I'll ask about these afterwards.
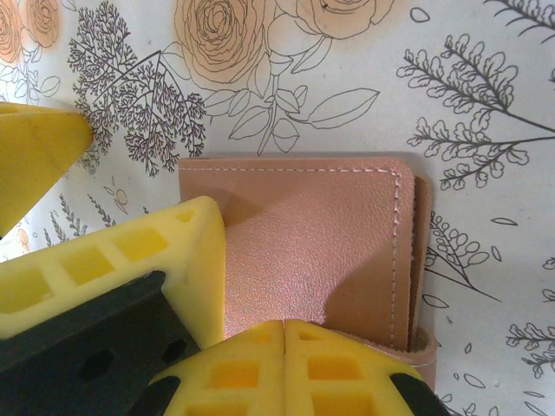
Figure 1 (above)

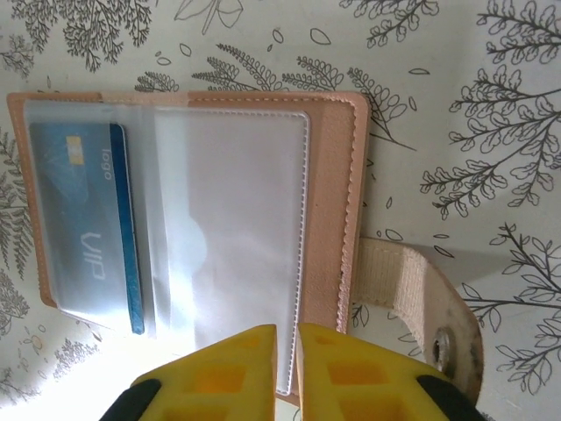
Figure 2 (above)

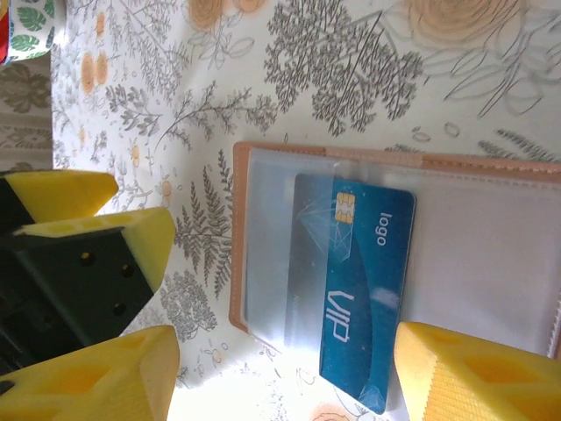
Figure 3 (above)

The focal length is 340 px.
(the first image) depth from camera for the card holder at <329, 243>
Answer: 0.092 metres
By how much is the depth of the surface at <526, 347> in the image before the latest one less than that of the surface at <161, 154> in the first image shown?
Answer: 0.041 metres
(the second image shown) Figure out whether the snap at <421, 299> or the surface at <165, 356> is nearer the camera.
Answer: the snap at <421, 299>
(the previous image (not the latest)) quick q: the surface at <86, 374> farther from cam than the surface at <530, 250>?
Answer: yes
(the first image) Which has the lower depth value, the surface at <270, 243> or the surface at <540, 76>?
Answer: the surface at <540, 76>
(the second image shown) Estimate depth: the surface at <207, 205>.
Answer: 0.116 metres
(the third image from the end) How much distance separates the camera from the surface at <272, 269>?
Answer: 0.104 metres
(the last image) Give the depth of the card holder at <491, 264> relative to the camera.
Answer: 0.108 metres
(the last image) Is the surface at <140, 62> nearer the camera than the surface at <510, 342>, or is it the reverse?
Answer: the surface at <510, 342>
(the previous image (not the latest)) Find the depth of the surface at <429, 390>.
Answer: 0.059 metres
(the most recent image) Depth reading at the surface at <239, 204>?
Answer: 0.194 metres
